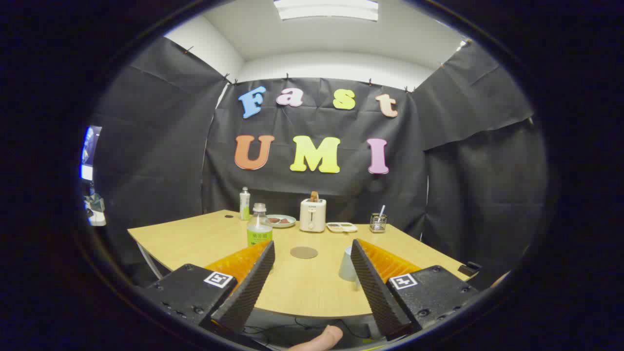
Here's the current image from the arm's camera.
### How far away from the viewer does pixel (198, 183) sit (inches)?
approx. 38.8in

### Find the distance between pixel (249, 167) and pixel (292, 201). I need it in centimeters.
approx. 43.1cm

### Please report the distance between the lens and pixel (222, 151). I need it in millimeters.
approx. 1083mm

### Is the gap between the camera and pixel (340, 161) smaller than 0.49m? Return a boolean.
false

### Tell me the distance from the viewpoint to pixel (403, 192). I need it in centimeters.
approx. 106.2cm

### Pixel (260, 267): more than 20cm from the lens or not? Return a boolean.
false

